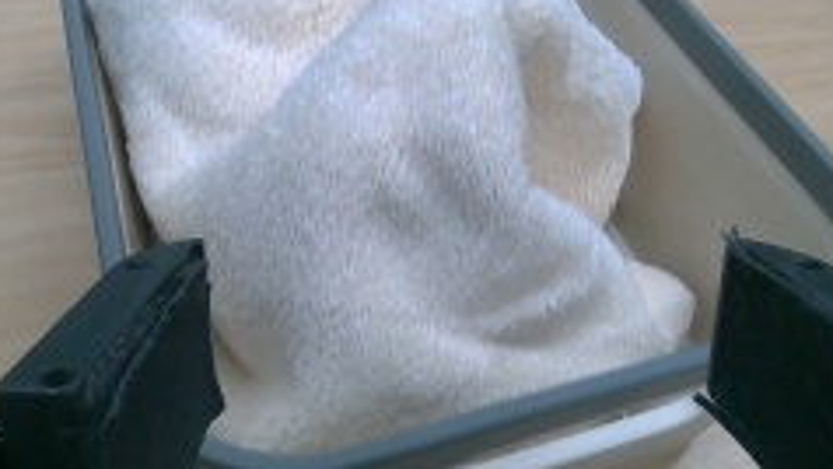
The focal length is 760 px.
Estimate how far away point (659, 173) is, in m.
0.269
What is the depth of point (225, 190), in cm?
18.1
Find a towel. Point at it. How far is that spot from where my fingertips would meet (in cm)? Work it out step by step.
Where the fingertips would meet: pixel (450, 295), depth ≈ 11.4 cm
Towel: pixel (397, 159), depth ≈ 17.1 cm
Ahead = object depth - fingertip depth = 17.1 - 11.4 = 5.7 cm
Right of the fingertips ≈ -0.7 cm
Down from the fingertips ≈ -2.7 cm
Distance = √(ahead² + right² + down²) = √(5.7² + (-0.7)² + (-2.7)²) = 6.3 cm
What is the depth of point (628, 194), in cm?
28.5
